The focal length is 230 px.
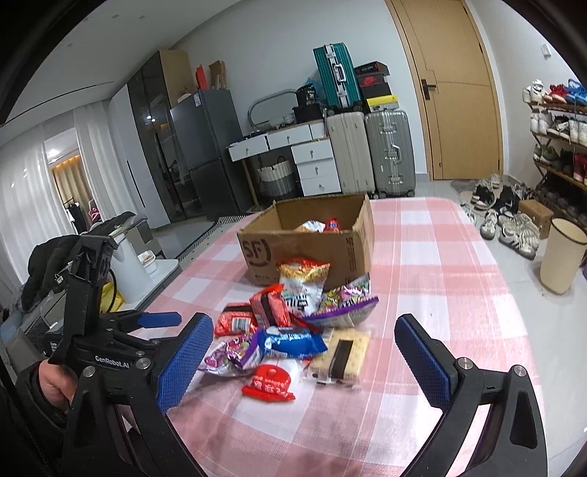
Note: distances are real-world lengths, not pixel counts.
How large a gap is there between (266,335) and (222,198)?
255.0cm

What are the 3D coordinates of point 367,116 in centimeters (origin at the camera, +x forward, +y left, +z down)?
(171.7, -57.1, -125.3)

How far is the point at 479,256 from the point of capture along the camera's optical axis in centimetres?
34.6

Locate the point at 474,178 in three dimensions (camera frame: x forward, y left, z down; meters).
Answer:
(2.003, -2.029, -0.906)

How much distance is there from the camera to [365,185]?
2.069 metres

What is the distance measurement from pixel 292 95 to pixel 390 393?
2.674m

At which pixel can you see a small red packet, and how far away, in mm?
(270, 383), 230 mm

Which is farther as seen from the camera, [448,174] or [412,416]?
[448,174]

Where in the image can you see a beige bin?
[561,257]

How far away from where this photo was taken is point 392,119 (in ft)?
5.284

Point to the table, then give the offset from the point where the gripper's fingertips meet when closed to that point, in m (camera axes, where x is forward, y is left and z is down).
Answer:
(440, 294), offset (0.180, -0.217, 0.027)

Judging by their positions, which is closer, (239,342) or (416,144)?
(239,342)

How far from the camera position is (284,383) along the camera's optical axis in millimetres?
230

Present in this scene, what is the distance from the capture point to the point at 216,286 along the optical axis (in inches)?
18.83

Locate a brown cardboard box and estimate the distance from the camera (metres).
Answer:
(352, 250), 0.319 metres

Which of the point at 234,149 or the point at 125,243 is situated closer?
the point at 125,243

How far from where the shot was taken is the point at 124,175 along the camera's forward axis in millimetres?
2670

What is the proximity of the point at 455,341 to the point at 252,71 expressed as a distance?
9.948 feet

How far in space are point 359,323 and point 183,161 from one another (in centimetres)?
293.0

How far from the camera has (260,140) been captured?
205.6 cm

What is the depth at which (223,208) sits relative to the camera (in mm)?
2584

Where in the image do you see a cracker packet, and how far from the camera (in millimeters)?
[341,354], 252 millimeters
